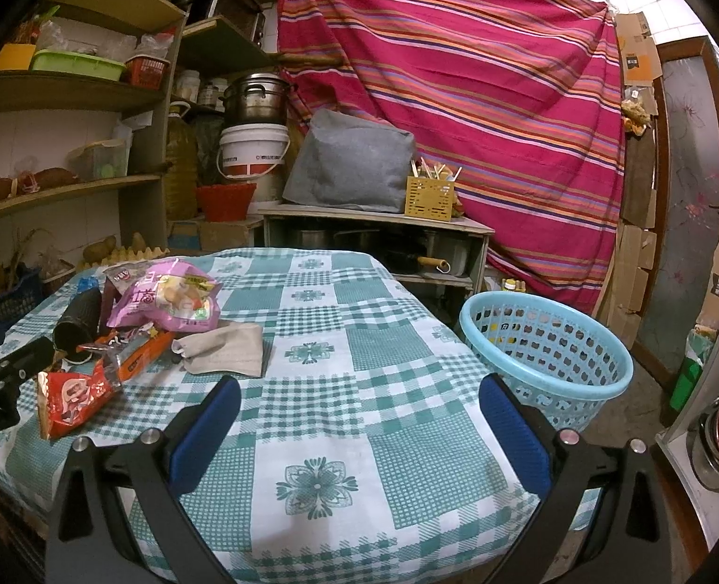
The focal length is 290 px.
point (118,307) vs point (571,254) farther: point (571,254)
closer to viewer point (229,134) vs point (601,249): point (229,134)
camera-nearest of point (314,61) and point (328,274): point (328,274)
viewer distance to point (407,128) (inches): 42.1
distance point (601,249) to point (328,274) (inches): 60.5
